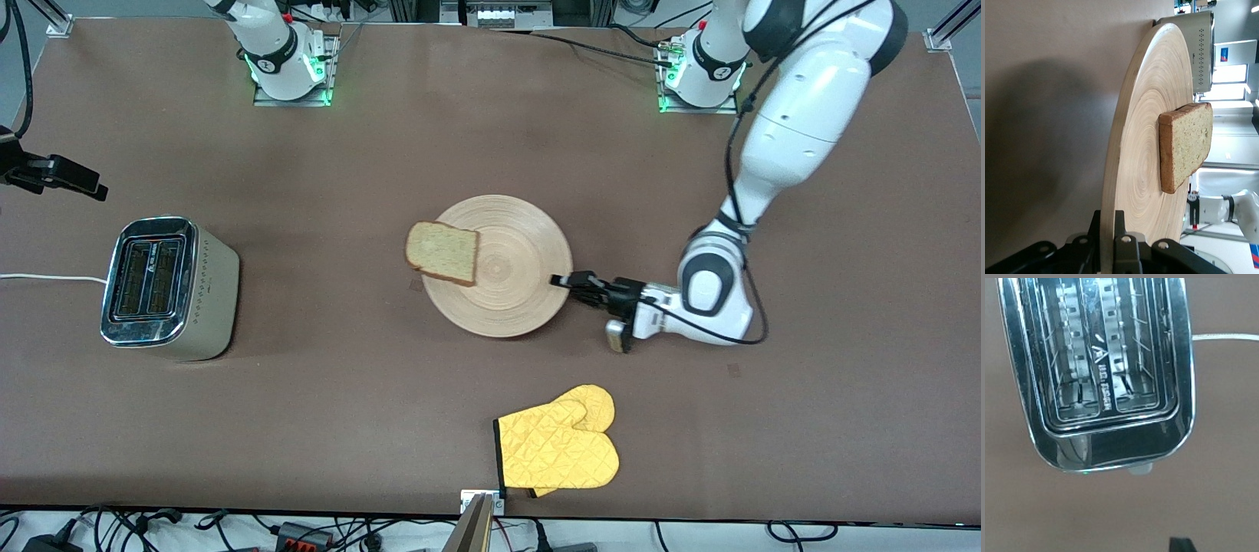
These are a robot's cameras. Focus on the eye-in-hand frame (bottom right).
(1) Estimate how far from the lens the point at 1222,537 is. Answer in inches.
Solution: 24.7 inches
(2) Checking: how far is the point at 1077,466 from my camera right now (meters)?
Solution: 0.381 meters
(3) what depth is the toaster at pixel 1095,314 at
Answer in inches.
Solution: 13.8 inches
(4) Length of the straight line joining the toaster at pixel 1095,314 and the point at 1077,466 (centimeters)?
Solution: 13.5 centimeters
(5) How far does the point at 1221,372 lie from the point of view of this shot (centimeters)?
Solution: 56.0 centimeters
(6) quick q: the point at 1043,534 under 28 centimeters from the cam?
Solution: No
